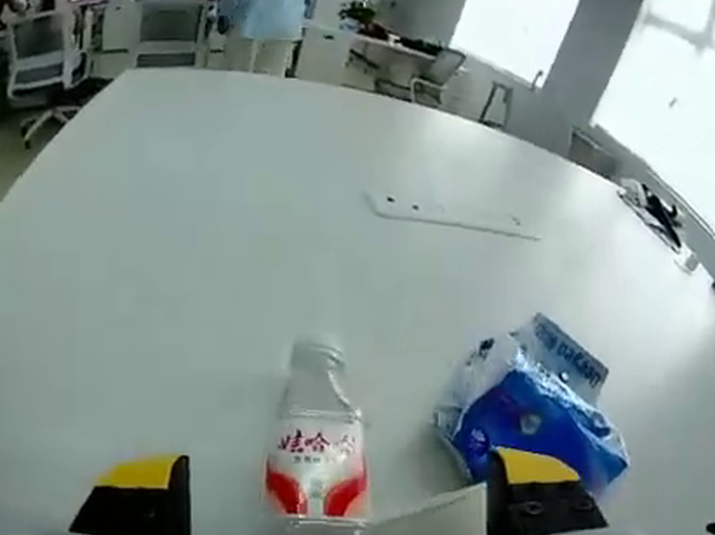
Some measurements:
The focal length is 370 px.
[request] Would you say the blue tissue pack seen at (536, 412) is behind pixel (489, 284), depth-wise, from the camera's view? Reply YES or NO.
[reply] NO.
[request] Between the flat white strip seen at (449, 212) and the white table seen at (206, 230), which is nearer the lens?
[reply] The white table sits closer.
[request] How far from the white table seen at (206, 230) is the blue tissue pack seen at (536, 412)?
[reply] Around 31.1 centimeters, point to point.
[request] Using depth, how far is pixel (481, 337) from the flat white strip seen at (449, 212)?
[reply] It comes to 21.8 centimeters.
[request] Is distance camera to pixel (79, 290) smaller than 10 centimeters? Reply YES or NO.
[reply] NO.
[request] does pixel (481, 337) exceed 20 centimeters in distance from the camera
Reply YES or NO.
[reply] YES.
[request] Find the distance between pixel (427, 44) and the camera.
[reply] The depth is 309.2 centimeters.
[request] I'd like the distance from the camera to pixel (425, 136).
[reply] 74.1 centimeters from the camera.
